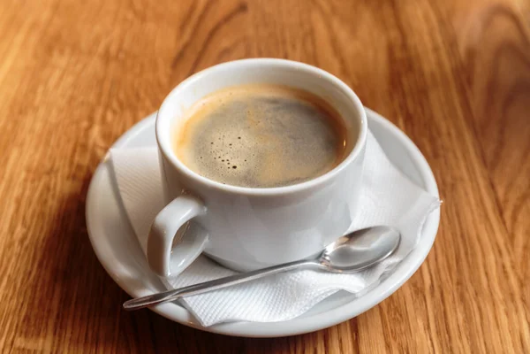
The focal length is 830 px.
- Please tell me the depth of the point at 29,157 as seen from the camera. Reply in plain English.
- 41.7 cm.
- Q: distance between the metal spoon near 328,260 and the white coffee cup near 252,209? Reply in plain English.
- I'd say 5.1 cm.
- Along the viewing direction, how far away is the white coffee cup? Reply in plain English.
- Somewhere near 31.3 cm.
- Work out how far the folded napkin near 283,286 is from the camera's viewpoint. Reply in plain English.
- The camera is 33.6 cm from the folded napkin near 283,286.
